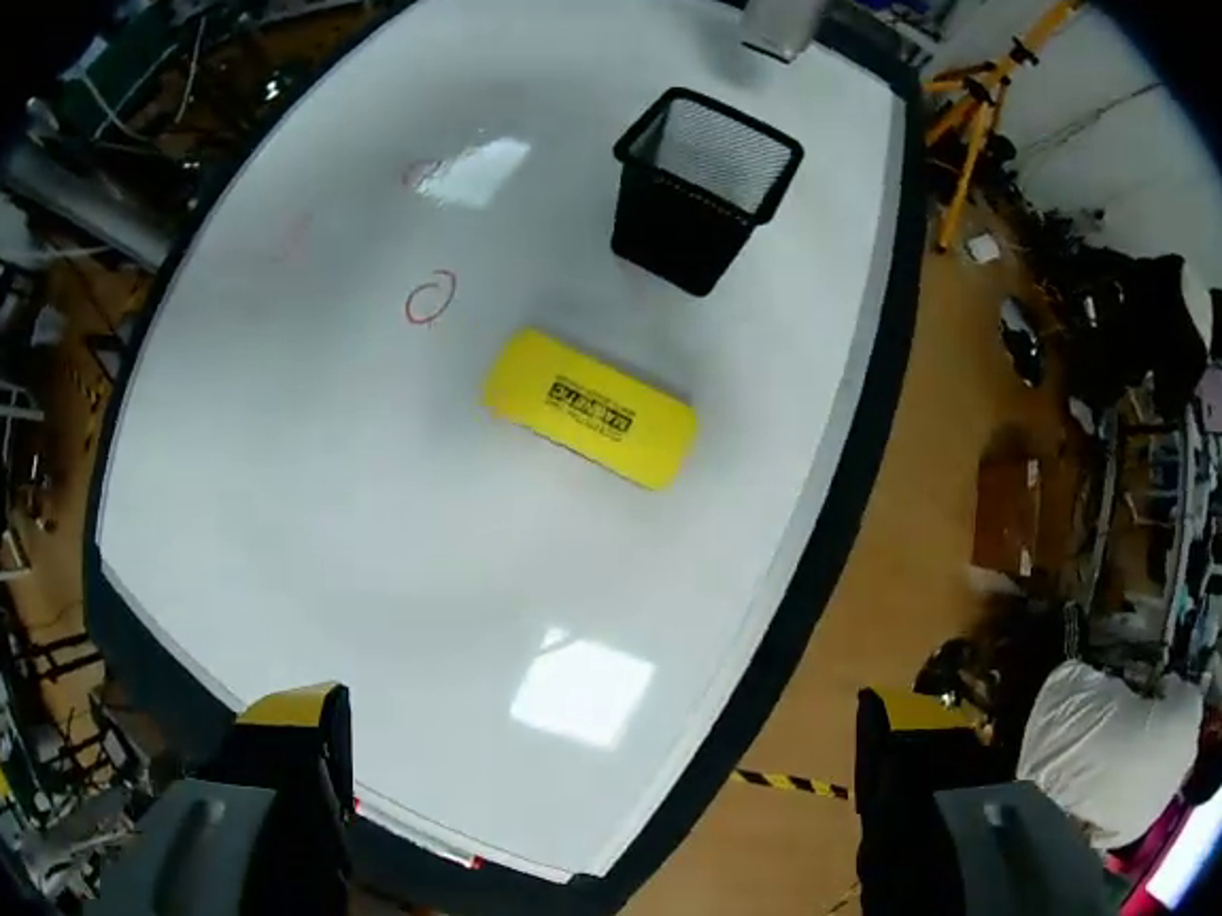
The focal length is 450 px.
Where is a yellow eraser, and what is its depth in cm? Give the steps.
Pixel: (547, 385)
Endpoints: (495, 362), (685, 454)
Apparent size = sqrt((685 - 495)**2 + (454 - 362)**2) = 211 px
Actual size ~ 11.3 cm
Distance = focal length * actual size / apparent size = 450 * 11.3 / 211 = 24.1 cm
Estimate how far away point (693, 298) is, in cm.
25.9
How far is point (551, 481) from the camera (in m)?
0.256
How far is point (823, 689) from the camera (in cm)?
110.6
